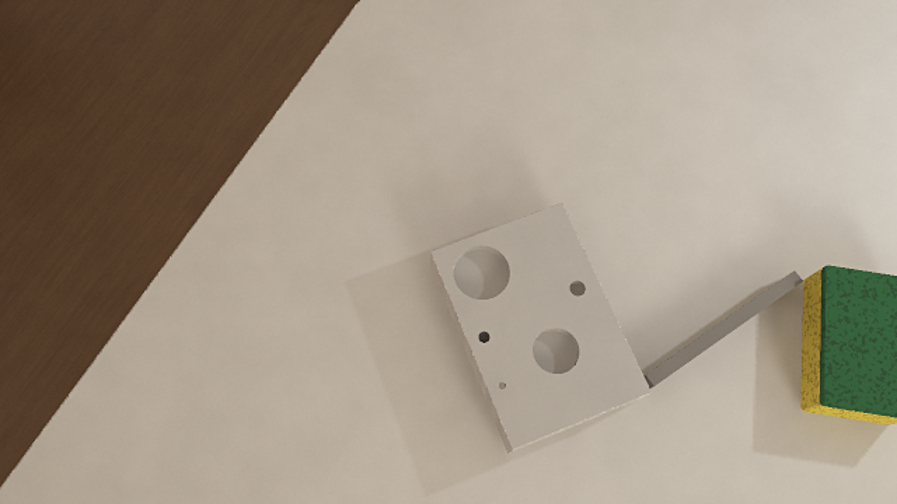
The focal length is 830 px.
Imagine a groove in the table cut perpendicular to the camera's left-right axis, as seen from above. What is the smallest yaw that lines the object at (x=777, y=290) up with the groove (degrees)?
52

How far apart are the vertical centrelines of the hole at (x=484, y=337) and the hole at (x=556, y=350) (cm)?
5.0

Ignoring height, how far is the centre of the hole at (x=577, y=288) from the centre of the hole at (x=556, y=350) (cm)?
4.8

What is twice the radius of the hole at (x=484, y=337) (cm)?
0.8

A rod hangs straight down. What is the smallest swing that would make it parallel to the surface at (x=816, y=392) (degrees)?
2

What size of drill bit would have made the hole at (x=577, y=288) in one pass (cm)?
1.1

